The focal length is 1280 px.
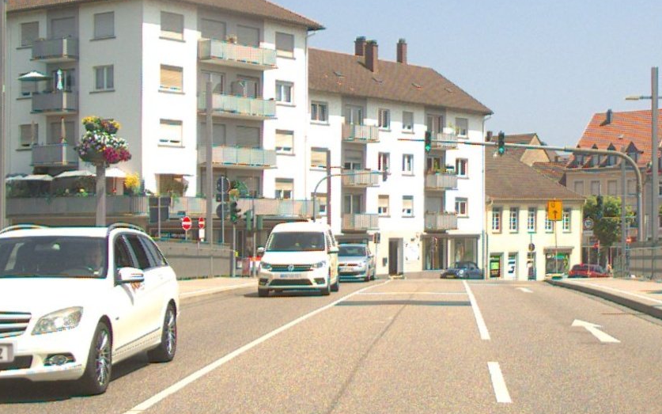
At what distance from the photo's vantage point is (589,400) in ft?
34.9

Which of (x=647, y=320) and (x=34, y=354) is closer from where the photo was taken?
(x=34, y=354)

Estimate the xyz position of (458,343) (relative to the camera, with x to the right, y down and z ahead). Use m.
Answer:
(1.59, 1.62, 15.86)

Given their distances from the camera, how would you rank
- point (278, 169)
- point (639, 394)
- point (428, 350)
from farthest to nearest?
point (278, 169) > point (428, 350) > point (639, 394)

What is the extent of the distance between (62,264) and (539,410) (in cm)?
674

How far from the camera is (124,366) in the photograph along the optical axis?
475 inches

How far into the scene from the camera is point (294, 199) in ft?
260

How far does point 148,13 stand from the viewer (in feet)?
231

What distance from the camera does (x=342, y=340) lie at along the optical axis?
16309 mm

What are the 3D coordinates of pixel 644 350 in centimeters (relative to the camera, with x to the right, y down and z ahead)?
(382, 167, 1536)

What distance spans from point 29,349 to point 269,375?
95.0 inches

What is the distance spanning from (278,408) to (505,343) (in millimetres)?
6502

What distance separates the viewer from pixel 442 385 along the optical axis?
11.6 m

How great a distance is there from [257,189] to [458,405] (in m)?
67.1

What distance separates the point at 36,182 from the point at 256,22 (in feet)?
51.2

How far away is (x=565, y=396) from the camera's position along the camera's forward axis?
11.0 m

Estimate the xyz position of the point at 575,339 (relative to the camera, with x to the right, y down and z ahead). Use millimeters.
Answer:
(3220, 1670, 16666)

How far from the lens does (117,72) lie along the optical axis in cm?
7140

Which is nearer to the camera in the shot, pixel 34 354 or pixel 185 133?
pixel 34 354

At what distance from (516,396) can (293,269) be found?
20.7m

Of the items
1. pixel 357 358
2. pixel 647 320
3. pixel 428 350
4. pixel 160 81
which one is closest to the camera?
pixel 357 358

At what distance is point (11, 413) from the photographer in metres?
10.3
